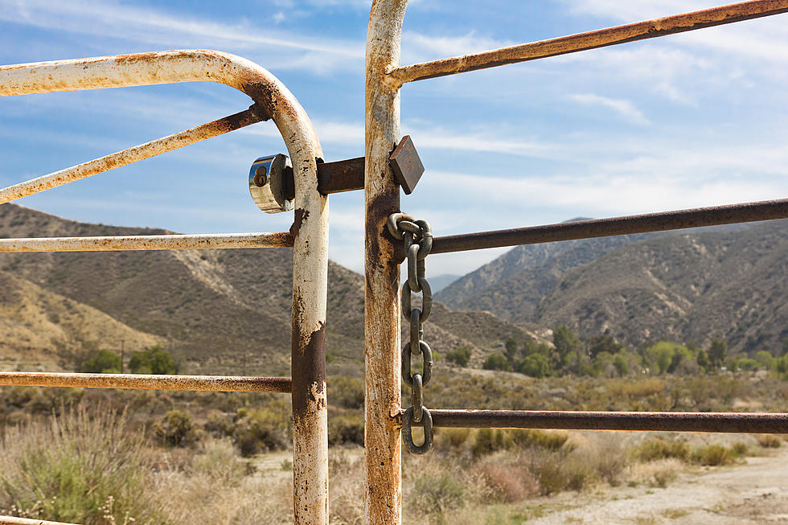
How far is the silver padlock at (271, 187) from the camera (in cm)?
116.7
